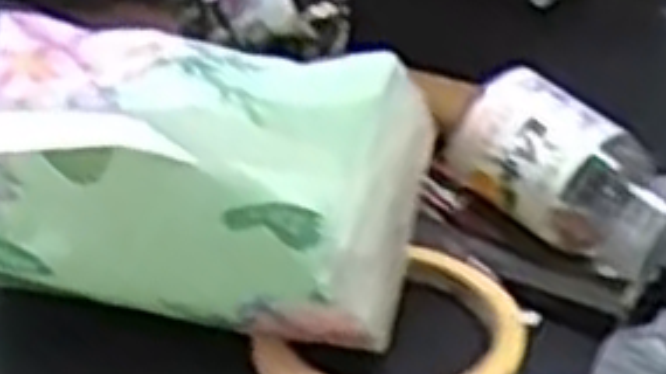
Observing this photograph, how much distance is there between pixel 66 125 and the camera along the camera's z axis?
1.651ft

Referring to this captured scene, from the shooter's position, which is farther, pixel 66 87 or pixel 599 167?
pixel 599 167

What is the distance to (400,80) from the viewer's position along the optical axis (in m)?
0.529

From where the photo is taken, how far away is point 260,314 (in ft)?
1.713

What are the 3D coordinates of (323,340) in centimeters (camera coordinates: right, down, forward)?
(-0.3, 5.1, 52.6)

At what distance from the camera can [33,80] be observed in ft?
1.708

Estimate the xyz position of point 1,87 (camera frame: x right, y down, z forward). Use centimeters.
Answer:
(-11.0, -3.3, 51.7)

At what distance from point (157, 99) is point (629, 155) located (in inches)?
7.23

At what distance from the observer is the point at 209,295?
518mm

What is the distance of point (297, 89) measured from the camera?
0.512 meters

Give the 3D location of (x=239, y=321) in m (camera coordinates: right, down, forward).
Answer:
(-0.031, 0.045, 0.527)

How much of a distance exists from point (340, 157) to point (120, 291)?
0.290 ft

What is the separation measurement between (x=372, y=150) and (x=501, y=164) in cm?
8.4

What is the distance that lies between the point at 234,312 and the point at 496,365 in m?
0.093

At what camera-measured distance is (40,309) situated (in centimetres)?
58.6

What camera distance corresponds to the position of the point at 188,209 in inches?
19.58

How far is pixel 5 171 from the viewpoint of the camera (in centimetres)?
51.2

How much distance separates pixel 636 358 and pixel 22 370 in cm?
21.4

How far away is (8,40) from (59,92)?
38 millimetres
